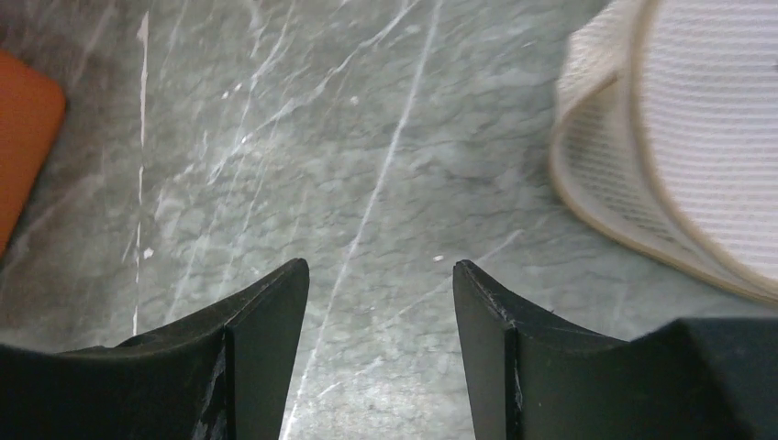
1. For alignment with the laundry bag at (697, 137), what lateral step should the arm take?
0.142 metres to the right
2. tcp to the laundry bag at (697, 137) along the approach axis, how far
roughly 0.062 metres
